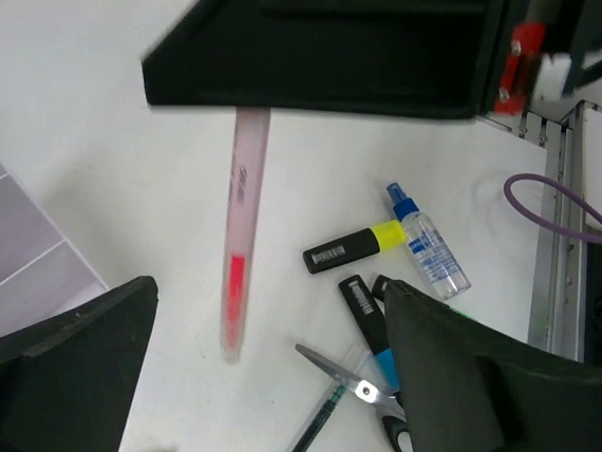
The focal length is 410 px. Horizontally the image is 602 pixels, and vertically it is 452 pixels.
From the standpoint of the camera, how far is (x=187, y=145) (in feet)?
1.38

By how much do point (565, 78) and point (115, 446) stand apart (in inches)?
5.72

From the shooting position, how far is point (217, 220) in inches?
15.51

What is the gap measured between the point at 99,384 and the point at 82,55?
44.8 centimetres

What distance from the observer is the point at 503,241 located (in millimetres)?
455

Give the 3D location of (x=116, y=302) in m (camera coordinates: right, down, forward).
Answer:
(-0.052, 0.022, 0.113)

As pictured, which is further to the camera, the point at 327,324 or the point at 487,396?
the point at 327,324

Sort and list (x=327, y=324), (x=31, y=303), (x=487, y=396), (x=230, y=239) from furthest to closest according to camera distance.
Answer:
1. (x=327, y=324)
2. (x=31, y=303)
3. (x=230, y=239)
4. (x=487, y=396)

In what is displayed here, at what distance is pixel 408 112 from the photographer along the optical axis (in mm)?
96

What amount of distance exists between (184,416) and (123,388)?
23.2 centimetres

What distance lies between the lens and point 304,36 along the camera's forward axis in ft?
0.30

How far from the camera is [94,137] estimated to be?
1.324ft

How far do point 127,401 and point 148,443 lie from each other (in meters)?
0.23

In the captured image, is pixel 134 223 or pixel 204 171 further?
pixel 204 171

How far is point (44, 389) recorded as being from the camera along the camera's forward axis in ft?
0.26

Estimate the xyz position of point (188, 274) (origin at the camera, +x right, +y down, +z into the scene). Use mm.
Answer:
(-101, 43, 367)

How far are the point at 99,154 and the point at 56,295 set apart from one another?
0.15m

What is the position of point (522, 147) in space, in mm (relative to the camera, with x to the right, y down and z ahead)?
(272, -97, 520)

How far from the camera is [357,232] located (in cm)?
40.6

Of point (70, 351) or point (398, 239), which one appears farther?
point (398, 239)

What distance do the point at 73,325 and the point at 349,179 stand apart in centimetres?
37.5

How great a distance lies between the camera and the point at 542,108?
1.887 ft

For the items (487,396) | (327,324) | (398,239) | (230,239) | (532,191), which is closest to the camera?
(487,396)
